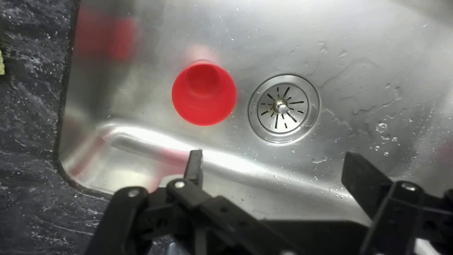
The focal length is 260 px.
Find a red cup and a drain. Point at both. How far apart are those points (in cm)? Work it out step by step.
Red cup: pixel (203, 91), depth ~ 38.6 cm
Drain: pixel (284, 106), depth ~ 40.5 cm
Difference across the image ~ 12.5 cm
Depth difference = 40.5 - 38.6 = 1.9 cm
Total distance = sqrt(difference across the image**2 + depth difference**2) = sqrt(12.5**2 + 1.9**2) = 12.6 cm
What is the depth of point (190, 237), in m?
0.105
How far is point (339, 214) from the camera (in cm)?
44.8
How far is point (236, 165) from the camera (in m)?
0.432
